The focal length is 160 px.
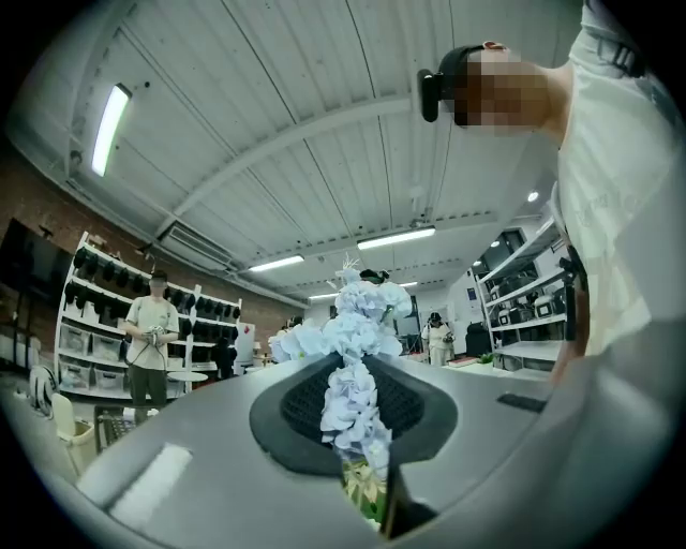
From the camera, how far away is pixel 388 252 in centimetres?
346.6

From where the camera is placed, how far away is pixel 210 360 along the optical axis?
7.117ft

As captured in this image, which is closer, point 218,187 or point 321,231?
point 218,187

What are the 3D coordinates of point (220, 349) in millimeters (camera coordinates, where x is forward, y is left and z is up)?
(2117, 2042, -1256)

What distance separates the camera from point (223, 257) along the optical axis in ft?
9.171

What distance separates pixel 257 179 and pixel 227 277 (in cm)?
267.8

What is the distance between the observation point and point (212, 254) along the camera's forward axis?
258.0 centimetres

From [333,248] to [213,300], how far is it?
8.100 ft

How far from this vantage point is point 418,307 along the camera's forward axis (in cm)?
512.6

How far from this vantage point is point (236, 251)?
3068mm

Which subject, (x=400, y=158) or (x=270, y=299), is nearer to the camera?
(x=400, y=158)

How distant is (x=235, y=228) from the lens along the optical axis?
7.896 feet

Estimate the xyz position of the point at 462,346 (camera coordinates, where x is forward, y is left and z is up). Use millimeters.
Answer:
(4332, -3800, -2431)

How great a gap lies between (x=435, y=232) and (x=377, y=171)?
5.147 ft

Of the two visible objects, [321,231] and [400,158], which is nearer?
[400,158]

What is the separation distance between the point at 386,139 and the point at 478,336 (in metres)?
3.117

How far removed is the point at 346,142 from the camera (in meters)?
1.355
